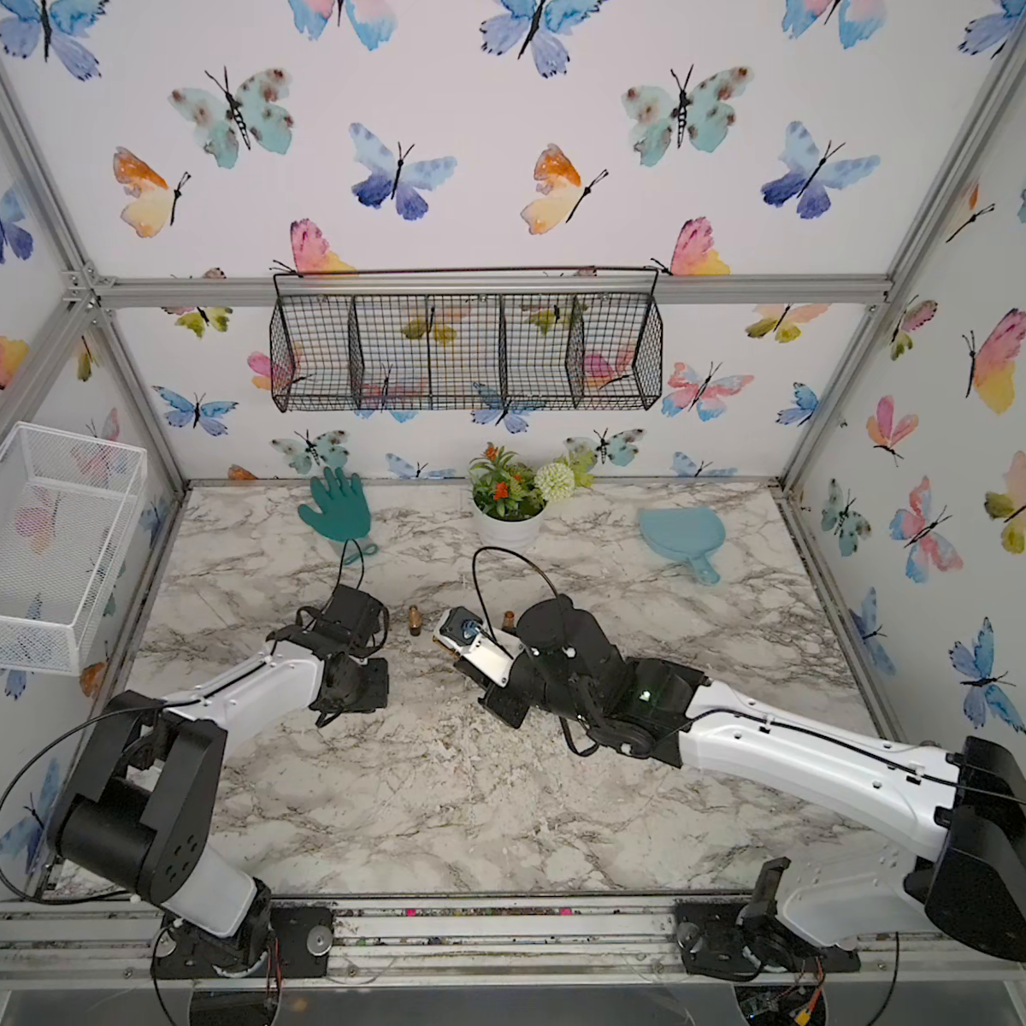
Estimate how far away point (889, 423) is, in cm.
99.8
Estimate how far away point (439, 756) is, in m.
0.902
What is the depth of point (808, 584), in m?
1.091
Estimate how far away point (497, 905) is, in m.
0.783
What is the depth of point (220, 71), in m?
0.768
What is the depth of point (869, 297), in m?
0.958
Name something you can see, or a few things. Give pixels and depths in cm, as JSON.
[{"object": "green rubber glove", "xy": [342, 515], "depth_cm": 118.9}, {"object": "potted flower plant white pot", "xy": [510, 498], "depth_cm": 100.6}]
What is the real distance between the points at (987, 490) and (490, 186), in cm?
75.0
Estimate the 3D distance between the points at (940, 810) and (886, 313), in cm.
82.3
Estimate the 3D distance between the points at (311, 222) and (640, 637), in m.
0.787
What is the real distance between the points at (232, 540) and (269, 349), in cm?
39.5
